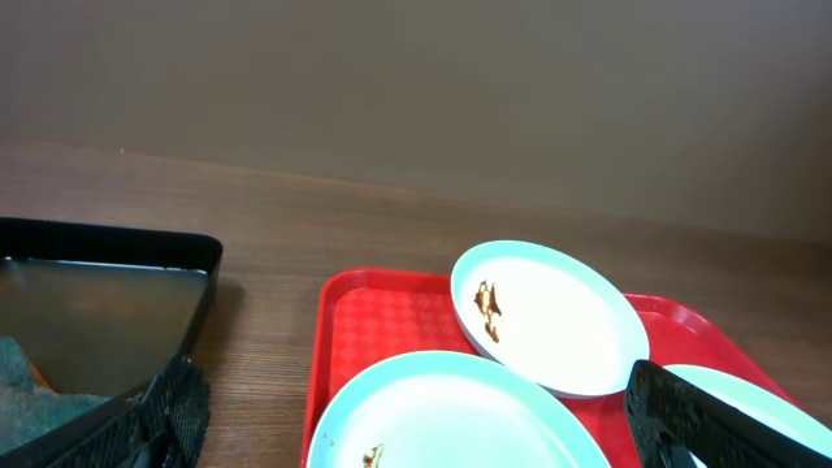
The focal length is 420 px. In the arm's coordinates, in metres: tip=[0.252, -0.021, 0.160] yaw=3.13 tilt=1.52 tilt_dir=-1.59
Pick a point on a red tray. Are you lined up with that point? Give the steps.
Red tray: at (385, 312)
Where the gripper would land if lowered vertically: below the picture
Offset right in the picture ≈ 0.005 m
Offset up in the picture ≈ 0.226 m
Picture right, in the arm's axes = (cos(yaw), sin(yaw)) = (cos(3.13), sin(3.13)) = (-1.000, 0.012)
Picture up, in the arm's axes = (-sin(yaw), cos(yaw)) = (-0.012, -1.000)
Move = offset right × picture right + offset up × picture up = 0.005 × (-1.000, 0.012) + 0.226 × (-0.012, -1.000) = (-0.008, -0.226) m
Target = tip + move = (0.252, -0.021) + (-0.008, -0.226) = (0.244, -0.247) m
Distance to move = √((-0.008)² + (-0.226)²) = 0.226 m
Lined up (within 0.02 m)? 0.226 ≥ 0.02, so no
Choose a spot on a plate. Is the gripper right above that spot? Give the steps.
Plate: at (437, 408)
Where the gripper would land if lowered vertically: below the picture
Offset right in the picture ≈ 0.049 m
Offset up in the picture ≈ 0.130 m
Picture right, in the arm's axes = (cos(yaw), sin(yaw)) = (cos(3.13), sin(3.13)) = (-1.000, 0.012)
Picture up, in the arm's axes = (-sin(yaw), cos(yaw)) = (-0.012, -1.000)
Move = offset right × picture right + offset up × picture up = 0.049 × (-1.000, 0.012) + 0.130 × (-0.012, -1.000) = (-0.051, -0.129) m
Target = tip + move = (0.252, -0.021) + (-0.051, -0.129) = (0.201, -0.150) m
Distance to move = √((-0.051)² + (-0.129)²) = 0.139 m
Lined up (within 0.02 m)? 0.139 ≥ 0.02, so no
